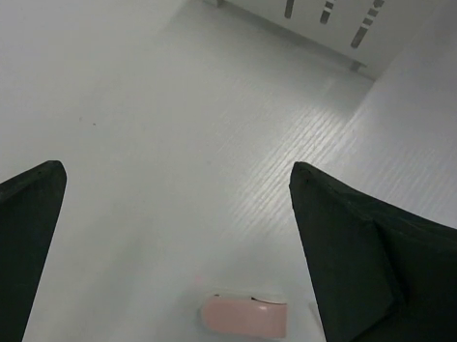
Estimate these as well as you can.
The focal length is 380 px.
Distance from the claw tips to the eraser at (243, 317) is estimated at 18 cm.
